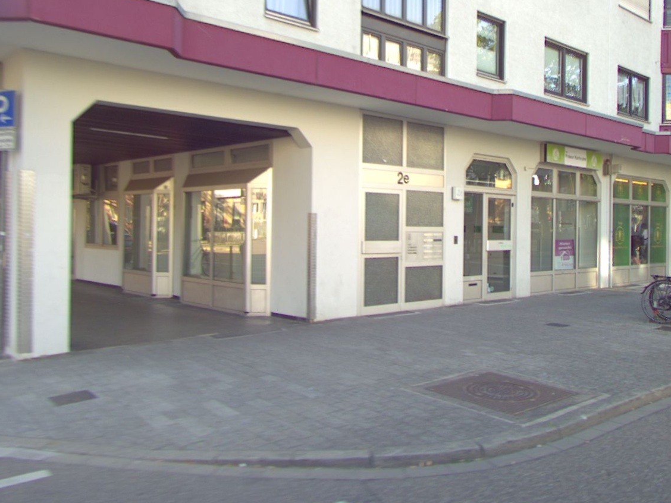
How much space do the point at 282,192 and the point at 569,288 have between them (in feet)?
25.8

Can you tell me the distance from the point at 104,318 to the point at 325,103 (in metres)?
4.72

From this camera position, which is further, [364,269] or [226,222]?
[226,222]

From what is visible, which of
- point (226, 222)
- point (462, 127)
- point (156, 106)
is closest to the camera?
point (156, 106)

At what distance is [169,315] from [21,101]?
13.2ft

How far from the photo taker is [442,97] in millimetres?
9498

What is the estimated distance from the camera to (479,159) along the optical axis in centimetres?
1252

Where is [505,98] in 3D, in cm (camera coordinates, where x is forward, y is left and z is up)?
(1028, -302, 261)

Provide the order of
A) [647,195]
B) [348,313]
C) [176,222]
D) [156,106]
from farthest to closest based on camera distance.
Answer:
[647,195], [176,222], [348,313], [156,106]

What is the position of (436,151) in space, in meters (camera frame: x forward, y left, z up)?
(10.92, -1.89, 1.79)

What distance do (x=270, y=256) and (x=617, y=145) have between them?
9.19 metres

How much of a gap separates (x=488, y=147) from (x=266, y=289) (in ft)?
17.5

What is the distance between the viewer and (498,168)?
50.0 feet

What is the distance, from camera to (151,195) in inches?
482

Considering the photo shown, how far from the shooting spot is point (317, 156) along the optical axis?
924 cm

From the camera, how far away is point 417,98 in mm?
9135

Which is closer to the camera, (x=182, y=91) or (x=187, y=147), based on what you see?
(x=182, y=91)

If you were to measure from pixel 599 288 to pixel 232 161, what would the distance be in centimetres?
918

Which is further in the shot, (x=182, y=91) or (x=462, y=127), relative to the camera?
(x=462, y=127)

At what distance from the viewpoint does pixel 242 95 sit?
332 inches

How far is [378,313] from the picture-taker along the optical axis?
9.96 meters

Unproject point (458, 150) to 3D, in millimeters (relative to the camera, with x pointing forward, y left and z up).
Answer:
(11270, -2395, 1878)

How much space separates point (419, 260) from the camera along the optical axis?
10.7 m
